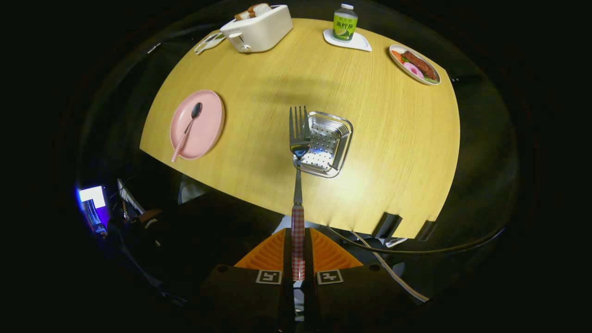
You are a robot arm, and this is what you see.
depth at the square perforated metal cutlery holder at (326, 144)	28.9 cm
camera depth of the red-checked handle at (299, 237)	12.5 cm
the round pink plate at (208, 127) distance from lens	33.8 cm
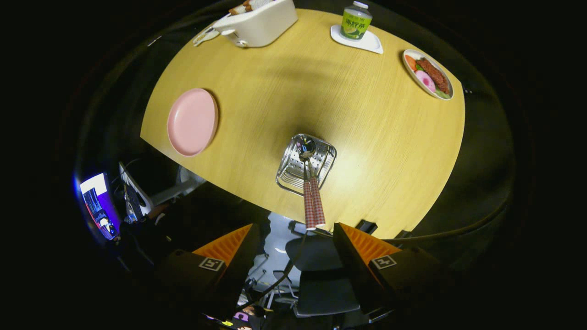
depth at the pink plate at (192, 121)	32.7 cm
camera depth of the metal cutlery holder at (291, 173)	30.6 cm
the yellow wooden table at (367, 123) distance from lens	26.6 cm
